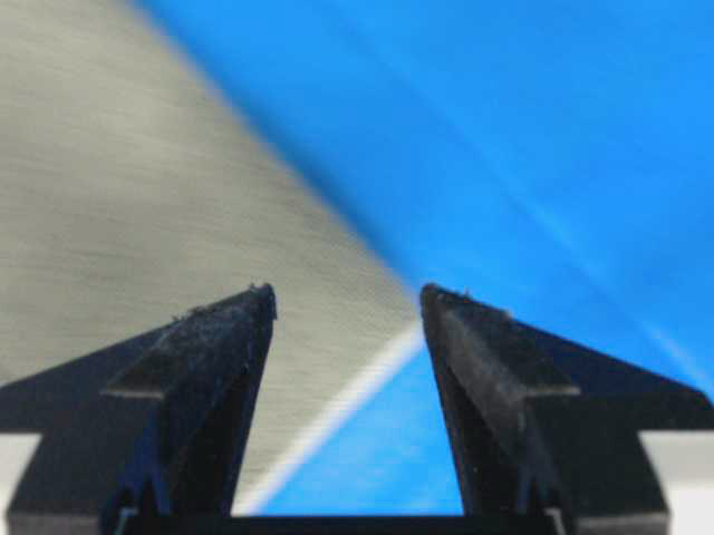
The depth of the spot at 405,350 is 10.1 inches.
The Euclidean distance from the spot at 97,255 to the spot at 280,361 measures 2.9 inches.
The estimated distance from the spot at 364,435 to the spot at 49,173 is 5.7 inches.
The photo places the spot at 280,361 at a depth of 10.0 inches.
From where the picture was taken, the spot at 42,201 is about 10.1 inches away.
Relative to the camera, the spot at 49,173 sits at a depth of 10.1 inches.
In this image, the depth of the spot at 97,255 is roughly 10.0 inches.
